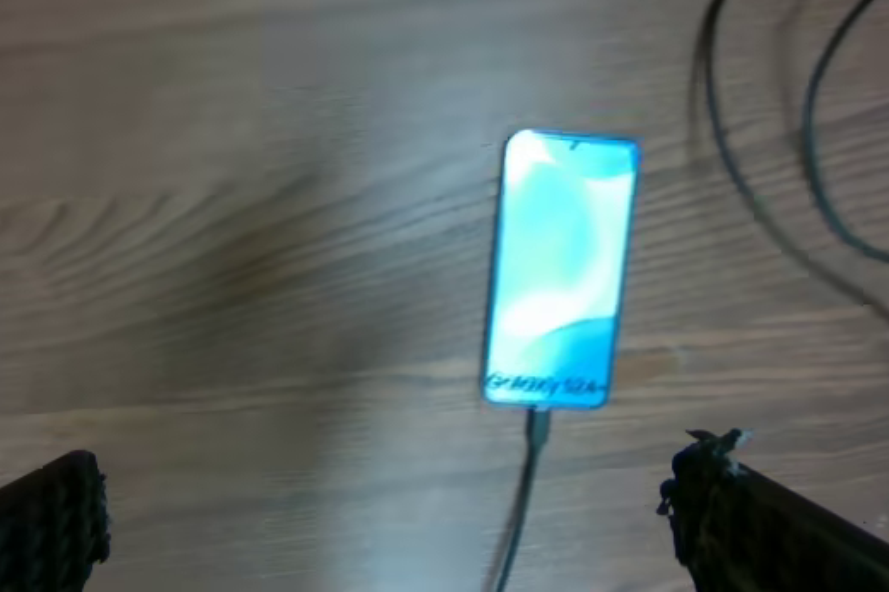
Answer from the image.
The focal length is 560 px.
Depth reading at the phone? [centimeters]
31.4 cm
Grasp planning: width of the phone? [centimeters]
7.6 cm
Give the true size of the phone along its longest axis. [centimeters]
15.9 cm
